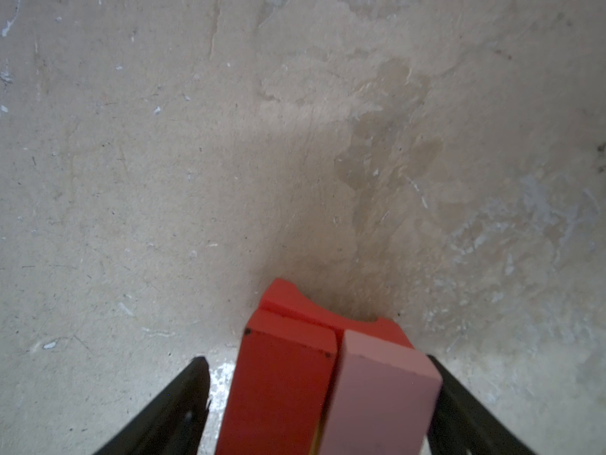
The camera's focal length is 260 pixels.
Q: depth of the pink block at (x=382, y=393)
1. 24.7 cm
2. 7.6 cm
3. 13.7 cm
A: 2
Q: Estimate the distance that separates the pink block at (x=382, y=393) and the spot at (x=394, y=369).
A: 0.8 cm
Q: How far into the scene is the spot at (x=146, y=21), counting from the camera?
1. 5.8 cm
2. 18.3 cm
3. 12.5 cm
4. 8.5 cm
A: 3
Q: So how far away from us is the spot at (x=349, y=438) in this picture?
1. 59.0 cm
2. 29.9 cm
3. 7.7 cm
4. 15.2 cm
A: 3
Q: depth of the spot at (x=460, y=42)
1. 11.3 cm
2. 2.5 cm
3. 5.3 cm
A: 1
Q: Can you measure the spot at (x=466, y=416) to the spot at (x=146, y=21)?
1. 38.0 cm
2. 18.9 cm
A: 2
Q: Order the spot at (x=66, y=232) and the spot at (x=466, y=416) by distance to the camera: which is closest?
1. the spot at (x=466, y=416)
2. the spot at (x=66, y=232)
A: 1
